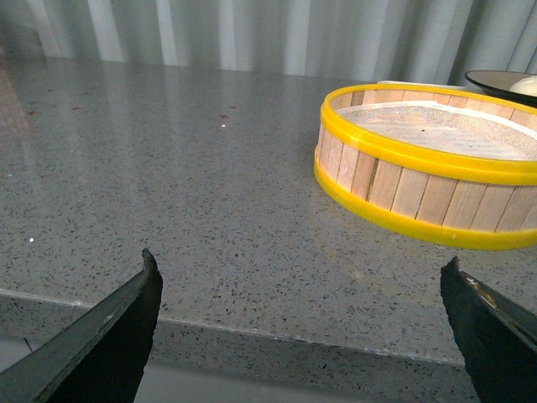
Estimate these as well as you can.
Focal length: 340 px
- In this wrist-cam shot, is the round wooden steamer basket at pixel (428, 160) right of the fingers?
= Yes.
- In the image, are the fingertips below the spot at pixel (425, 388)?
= No.
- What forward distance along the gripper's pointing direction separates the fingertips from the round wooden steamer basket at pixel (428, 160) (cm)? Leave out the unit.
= 12.3
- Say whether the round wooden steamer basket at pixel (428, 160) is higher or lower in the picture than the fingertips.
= Higher.
